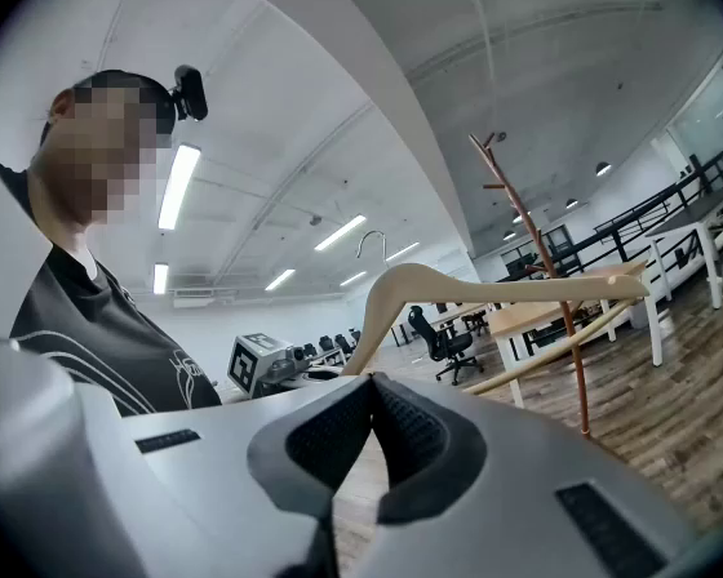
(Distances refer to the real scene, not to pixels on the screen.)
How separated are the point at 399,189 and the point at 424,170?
2565mm

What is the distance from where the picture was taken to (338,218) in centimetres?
419.8

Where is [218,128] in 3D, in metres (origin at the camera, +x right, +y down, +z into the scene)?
(-1.575, -1.678, 1.448)

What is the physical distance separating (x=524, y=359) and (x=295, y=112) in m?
3.716

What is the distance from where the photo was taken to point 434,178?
1.613m

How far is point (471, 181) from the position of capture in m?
3.726

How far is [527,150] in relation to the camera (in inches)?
114.44

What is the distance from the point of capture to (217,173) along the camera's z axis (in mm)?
1961

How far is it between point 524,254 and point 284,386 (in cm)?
805.5

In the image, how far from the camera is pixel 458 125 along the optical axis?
2322 mm

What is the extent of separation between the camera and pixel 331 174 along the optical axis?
113.73 inches

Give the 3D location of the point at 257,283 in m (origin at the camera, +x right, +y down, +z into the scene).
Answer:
(-3.030, -0.139, 5.375)

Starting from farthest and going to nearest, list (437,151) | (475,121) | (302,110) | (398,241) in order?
(398,241)
(475,121)
(302,110)
(437,151)

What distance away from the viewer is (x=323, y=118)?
70.61 inches

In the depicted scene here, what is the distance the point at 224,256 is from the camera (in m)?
3.670

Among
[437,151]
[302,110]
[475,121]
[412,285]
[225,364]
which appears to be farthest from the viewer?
[225,364]

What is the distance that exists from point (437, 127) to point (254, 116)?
2.570 meters

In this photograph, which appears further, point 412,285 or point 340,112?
point 340,112

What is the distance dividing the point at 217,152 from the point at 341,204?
7.958 feet

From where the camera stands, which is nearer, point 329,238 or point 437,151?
point 437,151

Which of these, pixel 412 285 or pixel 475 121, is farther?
pixel 475 121

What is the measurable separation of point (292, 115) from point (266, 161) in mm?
712

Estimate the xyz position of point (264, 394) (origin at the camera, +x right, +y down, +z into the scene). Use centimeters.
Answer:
(-12.6, 13.6, 22.6)
